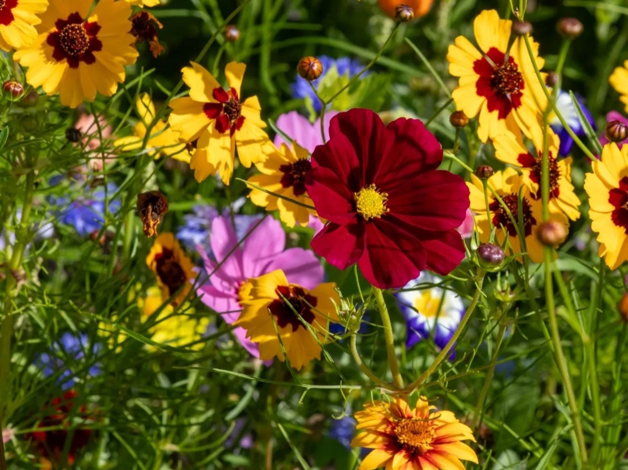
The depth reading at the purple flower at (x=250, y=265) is 546 mm.
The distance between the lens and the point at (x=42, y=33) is 478 mm.
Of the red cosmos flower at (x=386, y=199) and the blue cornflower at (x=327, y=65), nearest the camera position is the red cosmos flower.
